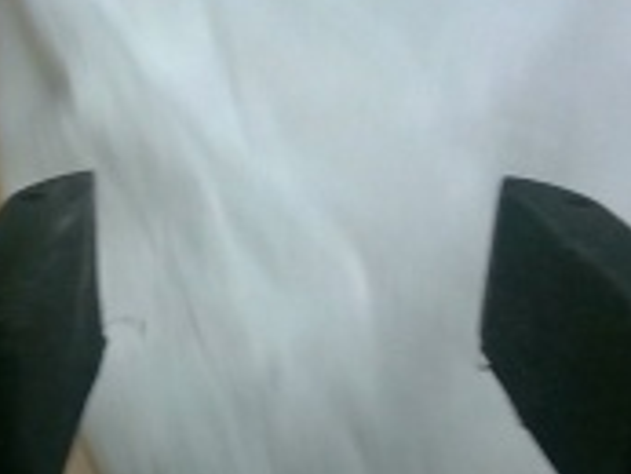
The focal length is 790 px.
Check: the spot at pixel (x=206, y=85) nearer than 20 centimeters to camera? no
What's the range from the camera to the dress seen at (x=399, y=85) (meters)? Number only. 0.297
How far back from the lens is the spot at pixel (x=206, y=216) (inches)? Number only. 9.7
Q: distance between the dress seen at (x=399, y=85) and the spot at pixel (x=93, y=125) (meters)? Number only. 0.113
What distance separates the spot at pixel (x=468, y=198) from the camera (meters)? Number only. 0.270
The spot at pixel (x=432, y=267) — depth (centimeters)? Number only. 24.8
